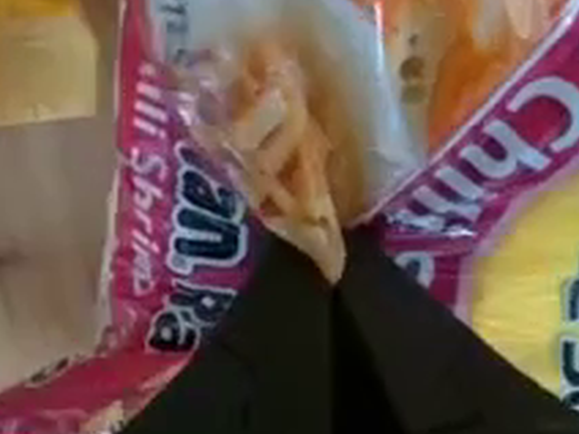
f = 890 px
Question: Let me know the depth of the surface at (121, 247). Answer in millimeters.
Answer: 106 mm

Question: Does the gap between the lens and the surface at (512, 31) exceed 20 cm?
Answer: no

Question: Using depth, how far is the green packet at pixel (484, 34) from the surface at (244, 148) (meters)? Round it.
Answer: 0.03 m

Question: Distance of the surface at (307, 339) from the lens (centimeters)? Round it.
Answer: 8 cm

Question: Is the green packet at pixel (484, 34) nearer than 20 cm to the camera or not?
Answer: yes

